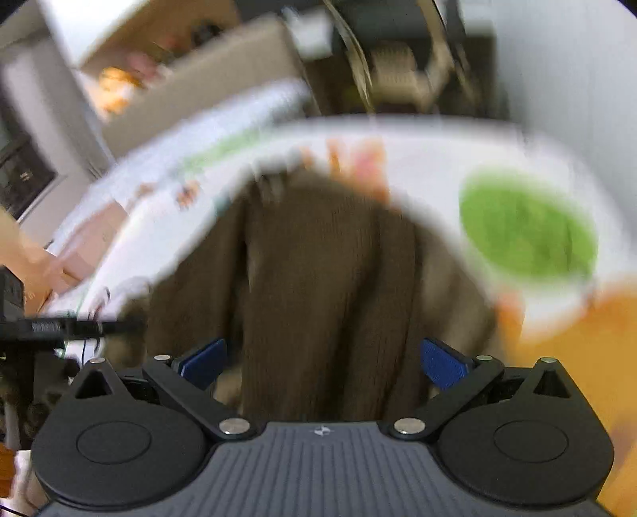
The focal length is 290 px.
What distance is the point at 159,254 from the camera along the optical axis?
396 millimetres

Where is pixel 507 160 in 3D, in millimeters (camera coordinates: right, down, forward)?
(222, -130, 291)

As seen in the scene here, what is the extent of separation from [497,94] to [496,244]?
1464 millimetres

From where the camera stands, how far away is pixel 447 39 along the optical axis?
67.6cm

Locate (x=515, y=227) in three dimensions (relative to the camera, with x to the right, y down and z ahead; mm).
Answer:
(174, -37, 227)

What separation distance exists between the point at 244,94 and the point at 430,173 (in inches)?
49.86

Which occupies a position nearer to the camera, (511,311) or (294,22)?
(511,311)

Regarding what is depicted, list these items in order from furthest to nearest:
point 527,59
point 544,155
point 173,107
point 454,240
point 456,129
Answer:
point 173,107 → point 527,59 → point 456,129 → point 544,155 → point 454,240

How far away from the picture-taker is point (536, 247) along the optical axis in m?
0.20

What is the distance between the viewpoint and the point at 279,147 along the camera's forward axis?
463 mm

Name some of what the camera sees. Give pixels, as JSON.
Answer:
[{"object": "dark-brown cloth", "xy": [319, 278]}]

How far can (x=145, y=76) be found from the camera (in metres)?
1.57

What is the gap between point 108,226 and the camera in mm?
551

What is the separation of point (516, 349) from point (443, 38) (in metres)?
0.99

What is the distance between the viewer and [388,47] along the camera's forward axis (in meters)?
0.89

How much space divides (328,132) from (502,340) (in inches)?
15.29

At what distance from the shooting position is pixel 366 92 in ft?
3.50

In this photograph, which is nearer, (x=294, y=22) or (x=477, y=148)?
(x=477, y=148)
